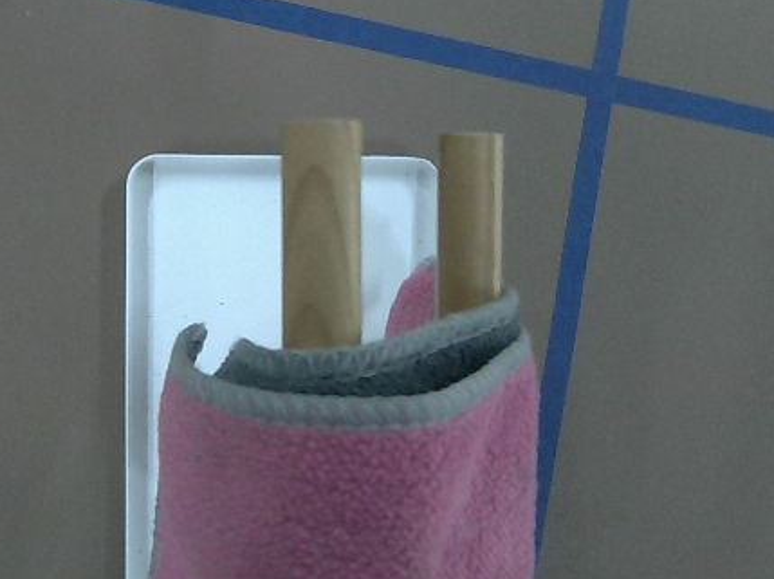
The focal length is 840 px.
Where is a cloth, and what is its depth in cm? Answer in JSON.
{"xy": [347, 486], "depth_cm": 12.1}
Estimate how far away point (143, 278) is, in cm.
27.7
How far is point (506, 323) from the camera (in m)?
0.136
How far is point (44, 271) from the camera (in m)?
0.273
